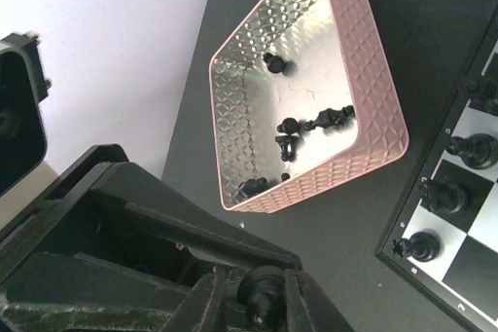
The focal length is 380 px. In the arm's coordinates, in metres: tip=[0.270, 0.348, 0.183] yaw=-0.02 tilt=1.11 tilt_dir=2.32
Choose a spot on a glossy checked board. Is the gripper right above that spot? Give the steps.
Glossy checked board: at (493, 275)
Spot straight below the gripper: (273, 290)
Offset right in the picture ≈ -0.012 m (measured parallel to the ground, though from here the point appears right of the landing spot)
Offset up in the picture ≈ -0.001 m
Picture right, in the arm's axes = (cos(yaw), sin(yaw)) = (cos(-0.02), sin(-0.02)) = (1.000, -0.020)
Picture up, in the arm's axes = (-sin(yaw), cos(yaw)) = (0.020, 1.000)
Move = offset right · picture right + offset up · picture up = -0.012 · (1.000, -0.020) + (-0.001) · (0.020, 1.000) = (-0.012, -0.001) m
Target = tip + move = (0.270, 0.348) + (-0.012, -0.001) = (0.258, 0.347) m
Length of the move = √((-0.012)² + (-0.001)²) = 0.012 m
Lined up (within 0.02 m)? 0.012 < 0.02, so yes
